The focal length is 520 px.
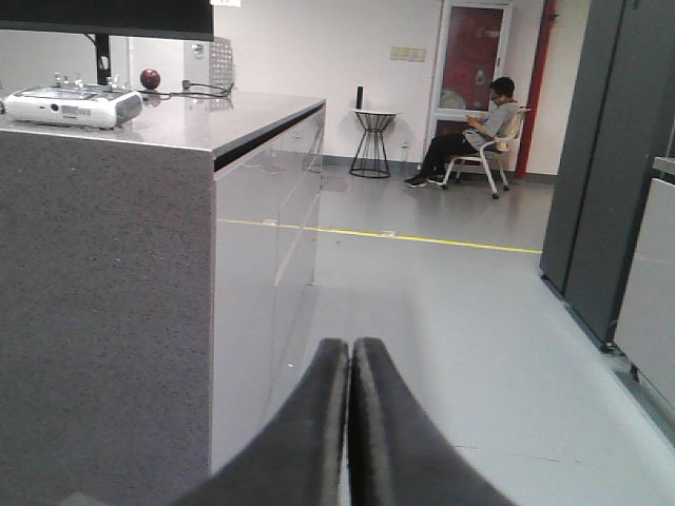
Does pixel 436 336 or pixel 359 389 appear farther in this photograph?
pixel 436 336

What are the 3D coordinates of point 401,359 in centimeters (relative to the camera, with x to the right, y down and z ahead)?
(29.9, 51.8, 208.6)

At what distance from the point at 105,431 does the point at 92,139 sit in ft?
1.577

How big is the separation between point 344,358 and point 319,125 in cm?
212.1

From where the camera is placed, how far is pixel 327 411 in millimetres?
84

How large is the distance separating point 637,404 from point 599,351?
389mm

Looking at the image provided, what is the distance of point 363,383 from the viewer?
9.5 centimetres

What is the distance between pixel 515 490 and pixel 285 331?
835 millimetres

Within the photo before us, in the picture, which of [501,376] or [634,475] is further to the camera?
[501,376]

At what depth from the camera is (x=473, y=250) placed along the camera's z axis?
3.558 metres

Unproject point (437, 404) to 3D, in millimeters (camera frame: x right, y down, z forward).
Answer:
(386, 607, 1827)

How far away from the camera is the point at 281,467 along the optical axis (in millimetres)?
69

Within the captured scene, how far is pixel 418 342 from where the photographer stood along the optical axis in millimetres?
2232

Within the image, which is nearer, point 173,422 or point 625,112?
point 173,422

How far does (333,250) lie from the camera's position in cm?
330.7

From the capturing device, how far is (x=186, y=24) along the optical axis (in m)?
1.470

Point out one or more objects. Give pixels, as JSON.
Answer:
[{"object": "seated person", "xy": [485, 127]}, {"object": "counter", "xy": [180, 117]}]

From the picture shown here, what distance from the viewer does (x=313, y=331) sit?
2252 mm
